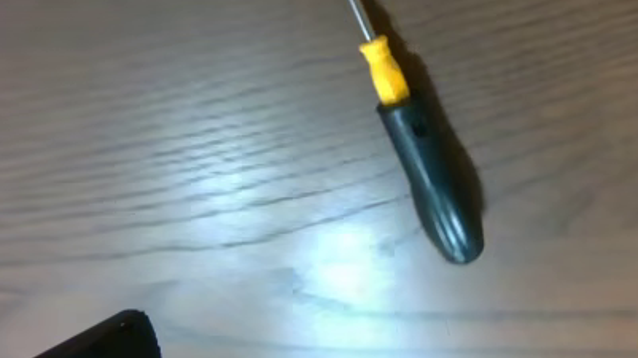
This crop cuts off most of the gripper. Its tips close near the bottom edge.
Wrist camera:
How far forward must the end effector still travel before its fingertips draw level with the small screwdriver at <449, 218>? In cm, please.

10.3 centimetres

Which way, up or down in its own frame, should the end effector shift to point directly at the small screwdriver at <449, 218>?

Down

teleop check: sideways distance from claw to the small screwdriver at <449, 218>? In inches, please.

Right: 0.9 inches

